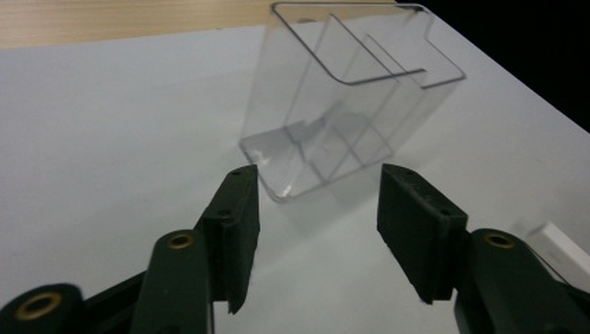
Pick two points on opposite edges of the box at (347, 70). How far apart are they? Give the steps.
Physical span ≈ 15.5 cm
Edges: (243, 133), (432, 21)
Apparent span = sqrt((432 - 243)^2 + (133 - 21)^2) = 220 px
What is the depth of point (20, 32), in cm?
24.5
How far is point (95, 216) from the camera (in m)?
0.161
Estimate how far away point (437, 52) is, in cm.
21.0
